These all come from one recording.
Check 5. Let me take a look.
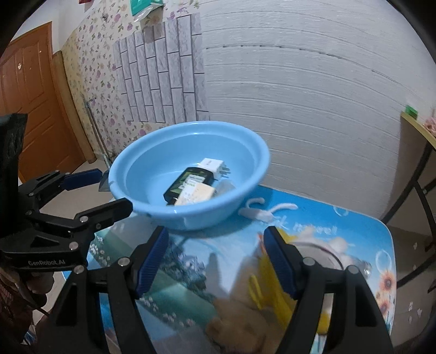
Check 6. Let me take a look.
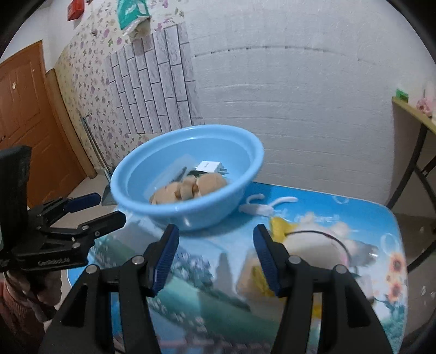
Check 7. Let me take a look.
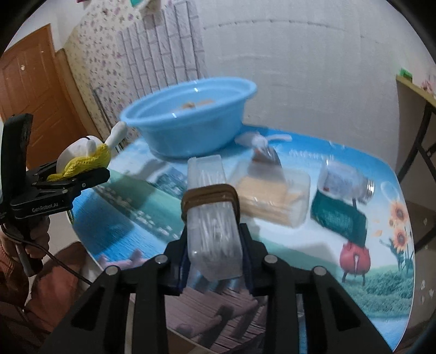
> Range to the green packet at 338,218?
5.8 in
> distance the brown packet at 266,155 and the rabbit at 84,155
8.1 in
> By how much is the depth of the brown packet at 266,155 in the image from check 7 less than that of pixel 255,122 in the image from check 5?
19.4 in
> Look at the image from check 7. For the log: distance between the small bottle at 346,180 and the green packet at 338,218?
2.0 in
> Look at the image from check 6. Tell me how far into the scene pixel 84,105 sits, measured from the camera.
39.2 in
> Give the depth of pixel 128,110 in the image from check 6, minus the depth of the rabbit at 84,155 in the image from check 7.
29.4 in
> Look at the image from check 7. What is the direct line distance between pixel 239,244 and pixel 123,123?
7.9 in
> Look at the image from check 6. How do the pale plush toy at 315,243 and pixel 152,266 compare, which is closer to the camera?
Pixel 152,266
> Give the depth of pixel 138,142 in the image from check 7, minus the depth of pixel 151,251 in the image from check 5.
11.0 in
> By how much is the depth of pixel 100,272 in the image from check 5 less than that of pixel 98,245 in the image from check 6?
7.1 in
